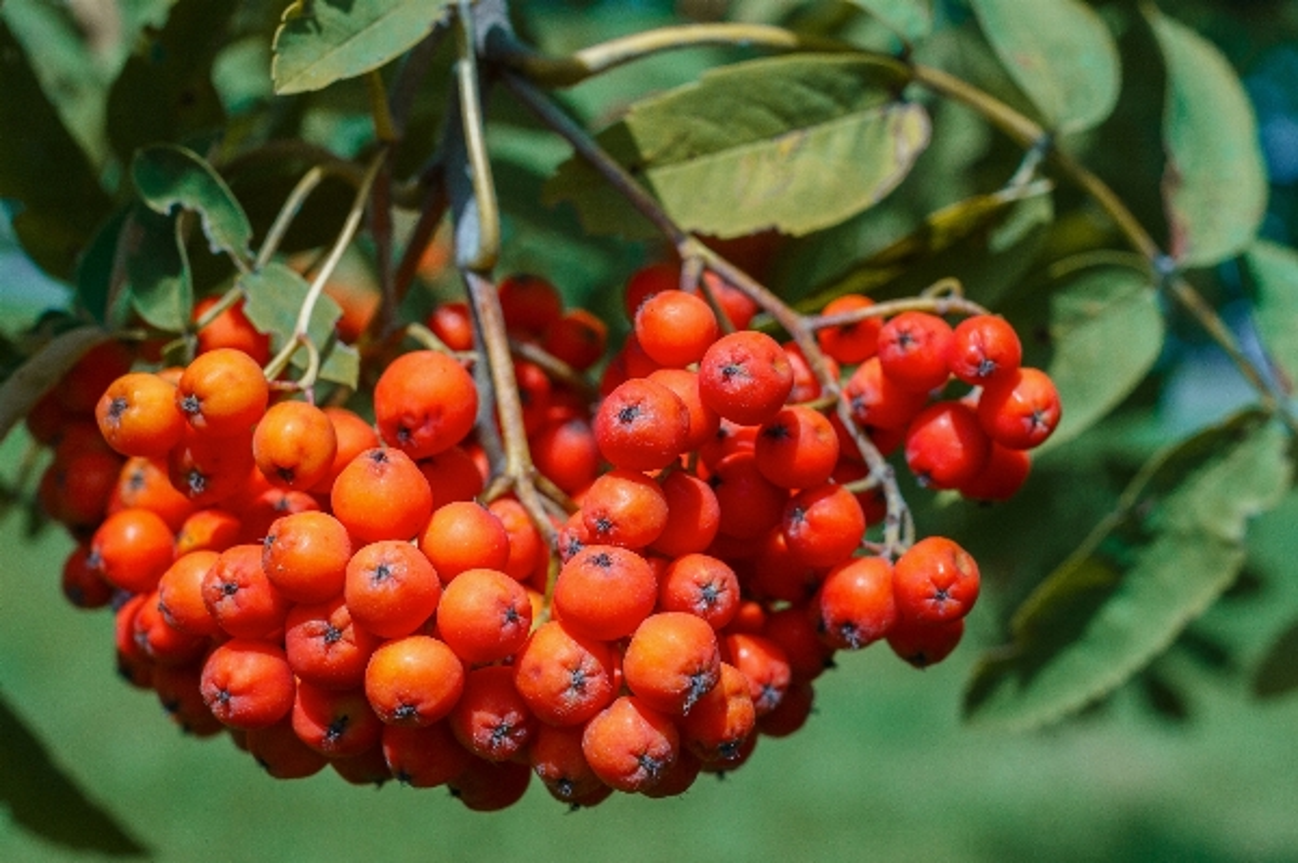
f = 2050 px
I'd like the real length of the rowan berry cluster located at (470, 587), please. [inches] 3.4 inches
The green leaf located at (758, 148) — how wide is it in reality? [inches] 0.7 inches
What is the distance between the brown stem located at (740, 284) and the green leaf located at (758, 148), measured point to point? [inches] 1.0 inches
Give the depth of the brown stem located at (740, 284) relative to the camera. [inches] 7.8 inches
